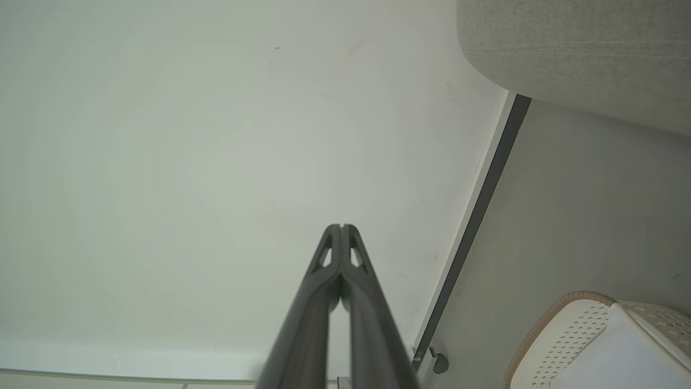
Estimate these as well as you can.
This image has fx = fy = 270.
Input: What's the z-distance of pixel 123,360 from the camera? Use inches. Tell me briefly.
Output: Its depth is about 40.4in.
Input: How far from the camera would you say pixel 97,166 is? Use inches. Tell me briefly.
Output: Maybe 24.7in.
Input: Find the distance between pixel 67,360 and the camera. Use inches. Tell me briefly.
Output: Close to 39.7in.
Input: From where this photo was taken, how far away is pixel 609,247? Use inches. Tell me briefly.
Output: That's 16.9in.
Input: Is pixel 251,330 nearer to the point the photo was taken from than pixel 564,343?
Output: Nope
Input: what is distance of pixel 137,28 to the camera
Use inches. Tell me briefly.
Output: That's 19.5in.
